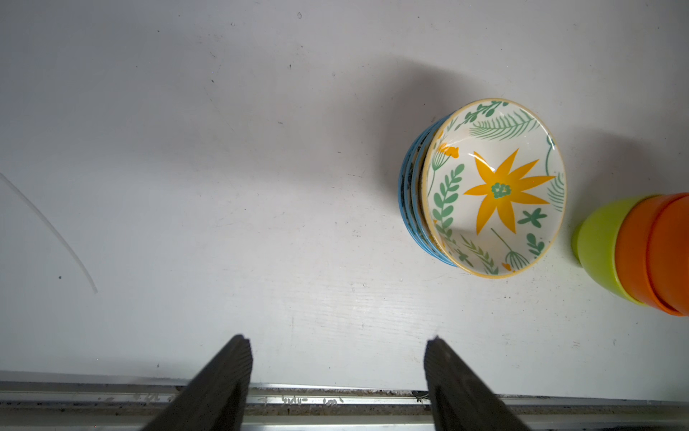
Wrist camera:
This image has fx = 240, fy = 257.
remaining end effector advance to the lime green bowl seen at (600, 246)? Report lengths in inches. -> It's 5.9 in.
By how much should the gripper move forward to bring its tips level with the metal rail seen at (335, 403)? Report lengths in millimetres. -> About 84 mm.
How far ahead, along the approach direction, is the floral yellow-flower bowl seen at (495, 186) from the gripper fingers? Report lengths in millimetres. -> The floral yellow-flower bowl seen at (495, 186): 143 mm.
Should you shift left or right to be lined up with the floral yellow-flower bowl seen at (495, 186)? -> Easy: right.
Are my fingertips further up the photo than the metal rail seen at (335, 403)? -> Yes.
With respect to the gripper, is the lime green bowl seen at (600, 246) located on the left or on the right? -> Right, judging by the image.
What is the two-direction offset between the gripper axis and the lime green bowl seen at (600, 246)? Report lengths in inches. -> Go 10.8 in to the right and 2.3 in down.
